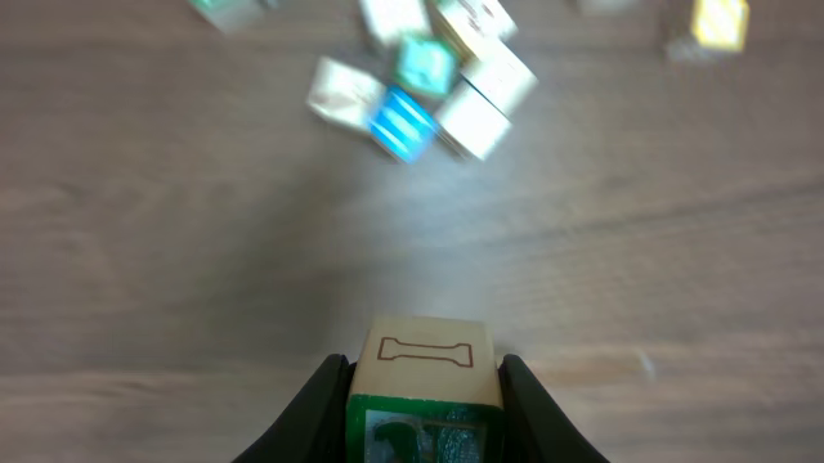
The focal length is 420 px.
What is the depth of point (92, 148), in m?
0.261
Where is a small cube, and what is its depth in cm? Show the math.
Pixel: (404, 127)
Opposite edges: (384, 146), (418, 106)
Size in pixels = sqrt((418 - 384)^2 + (146 - 106)^2) = 52 px
Physical size: about 3.1 cm
Distance from the camera = focal length * physical size / size in pixels = 420 * 3.1 / 52 = 25.0 cm
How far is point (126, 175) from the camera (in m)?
0.264
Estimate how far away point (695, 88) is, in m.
0.293
